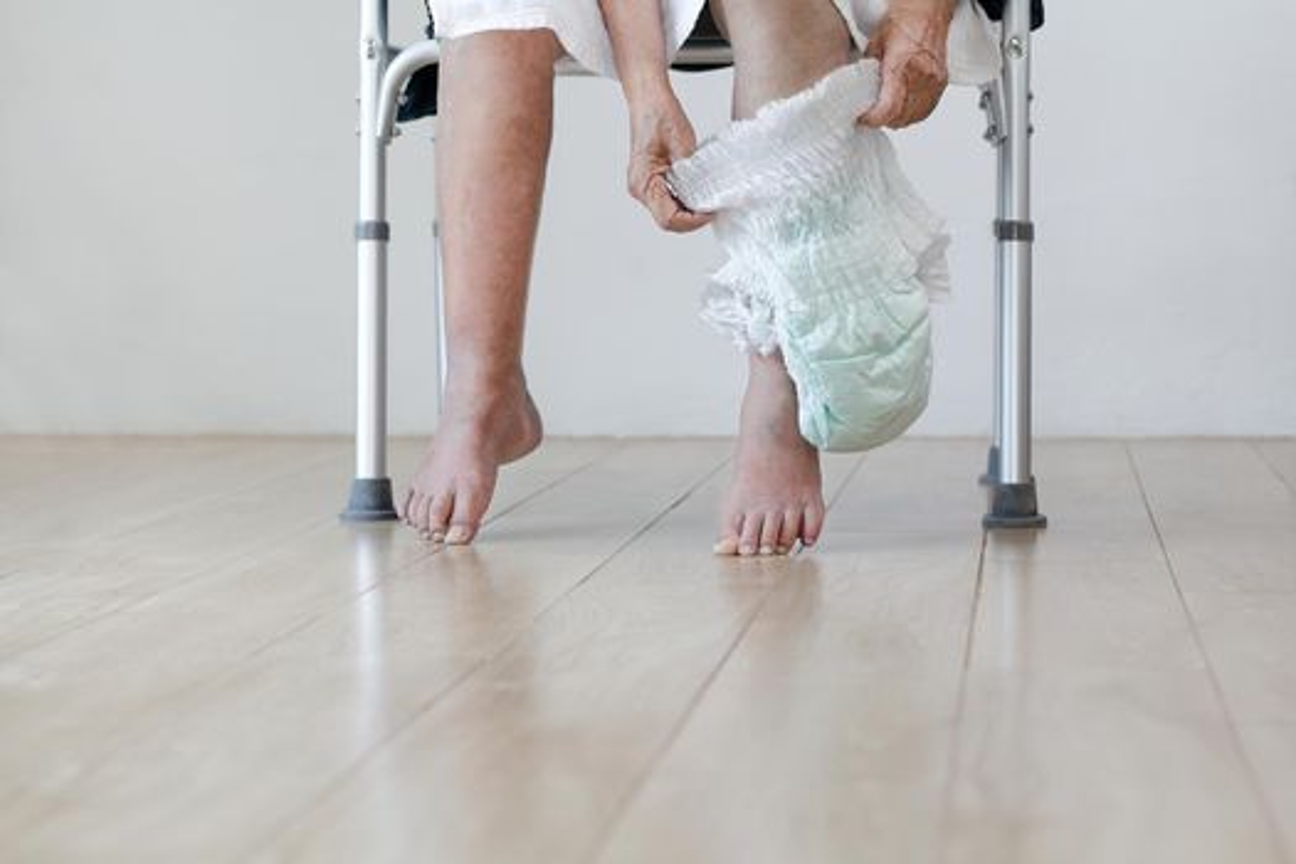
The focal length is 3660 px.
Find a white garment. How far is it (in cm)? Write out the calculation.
Position in the image: (825, 257)
Opposite edges: (781, 99), (875, 445)
Apparent size = √((875 - 781)² + (445 - 99)²) = 359 px
Actual size ≈ 31.0 cm
Distance = focal length · actual size / apparent size = 3660 · 31.0 / 359 = 316.0 cm
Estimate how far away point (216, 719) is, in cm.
250.2
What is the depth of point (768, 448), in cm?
325.8
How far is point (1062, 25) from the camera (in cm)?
443.7
